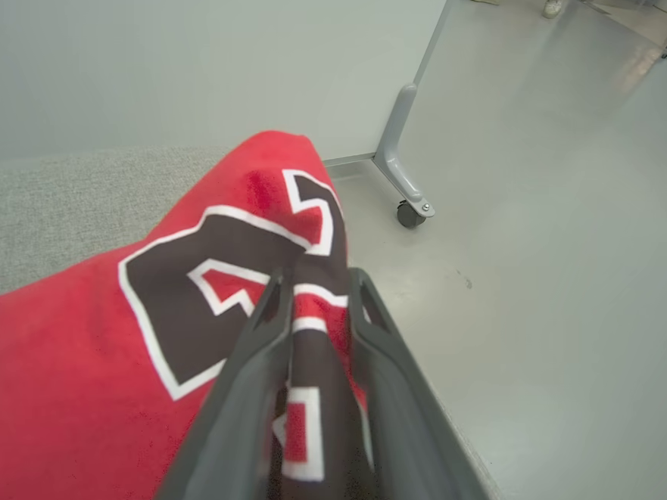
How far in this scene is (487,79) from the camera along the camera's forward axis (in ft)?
4.842

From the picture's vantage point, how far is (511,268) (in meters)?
0.812

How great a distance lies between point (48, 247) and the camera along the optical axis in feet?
0.643

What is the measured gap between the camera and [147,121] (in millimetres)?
527

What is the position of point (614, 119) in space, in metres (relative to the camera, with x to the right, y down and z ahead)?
(1.090, -0.507, 1.504)

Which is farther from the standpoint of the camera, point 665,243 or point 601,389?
point 665,243

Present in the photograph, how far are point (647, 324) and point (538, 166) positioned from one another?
51.3cm

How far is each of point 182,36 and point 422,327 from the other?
57.2 centimetres

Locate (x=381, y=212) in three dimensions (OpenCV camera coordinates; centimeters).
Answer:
(10.4, -8.3, 83.4)

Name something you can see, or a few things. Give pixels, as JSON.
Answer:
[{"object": "garment", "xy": [11, 399]}]

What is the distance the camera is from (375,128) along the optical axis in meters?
0.788

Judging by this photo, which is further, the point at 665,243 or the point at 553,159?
the point at 553,159

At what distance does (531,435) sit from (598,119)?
53.99 inches

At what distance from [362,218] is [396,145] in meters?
0.180

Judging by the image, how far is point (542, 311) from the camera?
75.6 centimetres

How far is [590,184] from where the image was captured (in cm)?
112.1

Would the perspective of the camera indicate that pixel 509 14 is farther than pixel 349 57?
Yes

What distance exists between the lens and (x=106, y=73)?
455mm
